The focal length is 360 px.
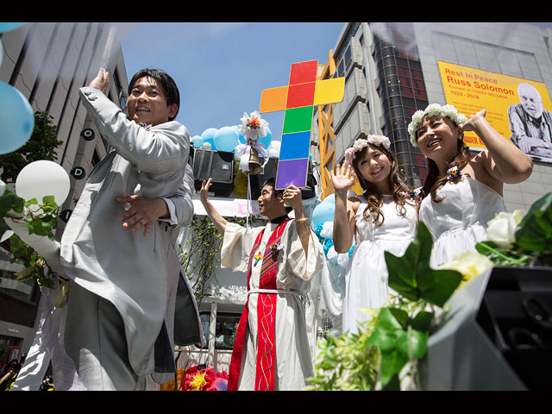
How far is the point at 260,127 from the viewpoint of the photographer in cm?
390

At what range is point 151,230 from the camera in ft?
4.85

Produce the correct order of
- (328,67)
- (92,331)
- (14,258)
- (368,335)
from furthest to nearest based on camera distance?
(328,67), (14,258), (92,331), (368,335)

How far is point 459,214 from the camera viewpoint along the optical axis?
174 cm

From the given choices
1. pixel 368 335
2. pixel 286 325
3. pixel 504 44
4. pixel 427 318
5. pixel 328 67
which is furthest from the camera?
pixel 504 44

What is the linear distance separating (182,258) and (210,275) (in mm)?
618

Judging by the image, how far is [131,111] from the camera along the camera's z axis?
169 cm

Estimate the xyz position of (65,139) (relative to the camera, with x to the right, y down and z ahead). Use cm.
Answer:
(-662, -213, 1148)

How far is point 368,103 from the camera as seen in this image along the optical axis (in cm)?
2245

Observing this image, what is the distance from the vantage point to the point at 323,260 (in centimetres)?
234

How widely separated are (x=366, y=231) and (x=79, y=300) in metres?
1.43

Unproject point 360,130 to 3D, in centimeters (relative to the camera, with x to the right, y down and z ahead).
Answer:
(509, -457, 2181)

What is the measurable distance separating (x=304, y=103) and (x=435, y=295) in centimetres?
289

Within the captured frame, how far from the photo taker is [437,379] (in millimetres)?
488

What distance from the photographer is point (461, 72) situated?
764 inches

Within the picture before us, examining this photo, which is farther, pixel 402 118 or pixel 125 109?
pixel 402 118

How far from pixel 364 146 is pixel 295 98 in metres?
1.28

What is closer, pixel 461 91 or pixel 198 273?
pixel 198 273

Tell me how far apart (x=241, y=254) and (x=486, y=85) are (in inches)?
786

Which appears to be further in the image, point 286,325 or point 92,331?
point 286,325

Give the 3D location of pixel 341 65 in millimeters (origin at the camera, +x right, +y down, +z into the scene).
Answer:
(4670, -10043, 25781)

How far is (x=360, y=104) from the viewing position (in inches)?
892

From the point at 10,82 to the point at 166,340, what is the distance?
7.61m
